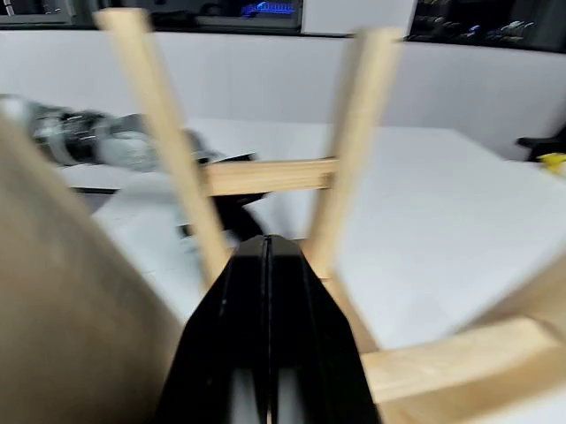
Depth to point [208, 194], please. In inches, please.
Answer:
8 inches
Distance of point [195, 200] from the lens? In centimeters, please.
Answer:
21 centimeters
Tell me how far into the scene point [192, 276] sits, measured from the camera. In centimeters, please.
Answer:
30 centimeters
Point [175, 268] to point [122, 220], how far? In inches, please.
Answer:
5 inches
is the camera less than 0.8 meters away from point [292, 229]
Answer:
yes
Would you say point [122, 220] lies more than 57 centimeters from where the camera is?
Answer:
no
